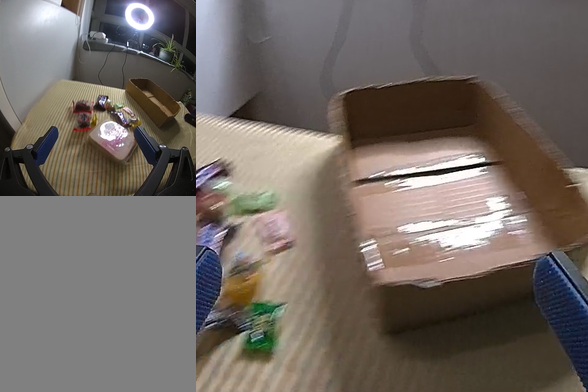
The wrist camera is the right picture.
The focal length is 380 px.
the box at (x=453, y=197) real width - 18.7 cm
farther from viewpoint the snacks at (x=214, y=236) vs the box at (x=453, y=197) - The box
